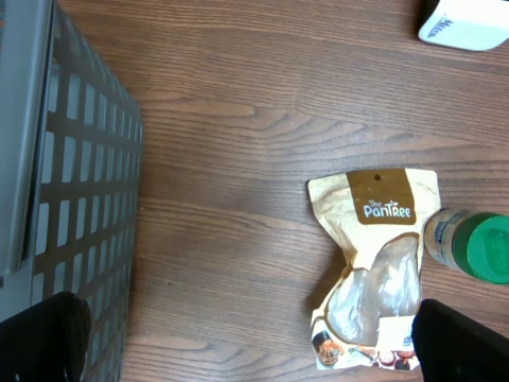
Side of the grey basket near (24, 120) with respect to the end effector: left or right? left
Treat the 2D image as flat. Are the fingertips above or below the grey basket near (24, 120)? below
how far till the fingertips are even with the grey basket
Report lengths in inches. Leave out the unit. 2.4
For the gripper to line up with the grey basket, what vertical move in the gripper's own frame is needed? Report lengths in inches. 1.5 up
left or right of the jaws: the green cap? right
